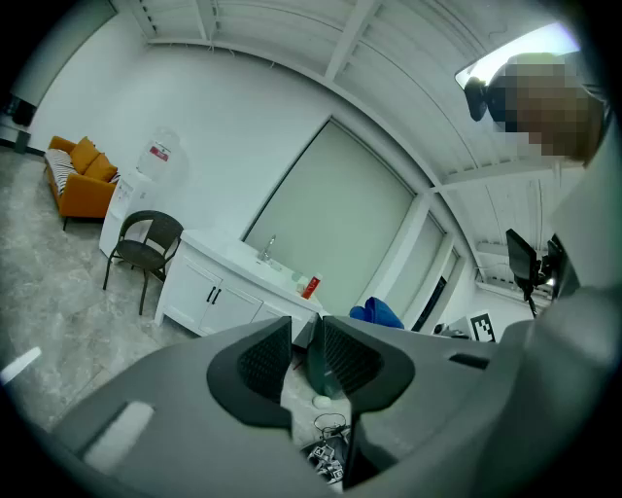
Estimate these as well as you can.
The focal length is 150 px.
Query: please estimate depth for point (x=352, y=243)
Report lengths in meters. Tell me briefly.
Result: About 1.70 m.
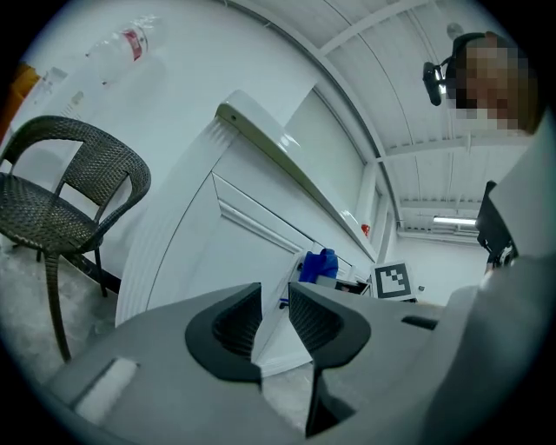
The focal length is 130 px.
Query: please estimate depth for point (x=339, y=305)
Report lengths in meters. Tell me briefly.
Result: About 0.07 m.
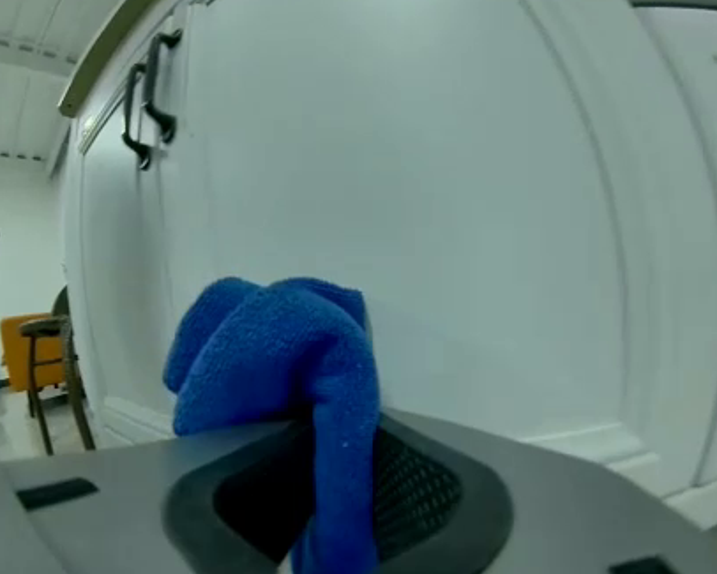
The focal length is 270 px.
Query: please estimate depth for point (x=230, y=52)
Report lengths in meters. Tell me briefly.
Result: About 0.13 m.
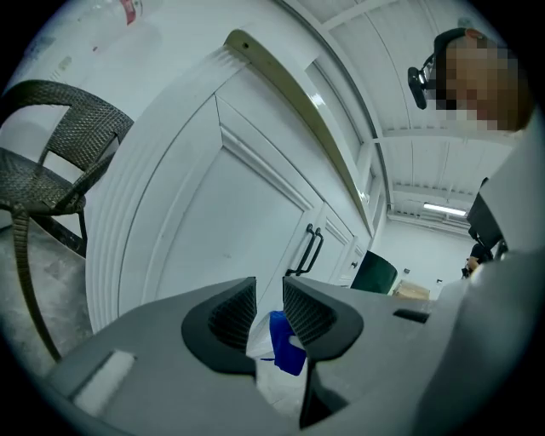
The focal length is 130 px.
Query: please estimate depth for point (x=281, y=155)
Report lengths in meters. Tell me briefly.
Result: About 0.20 m.
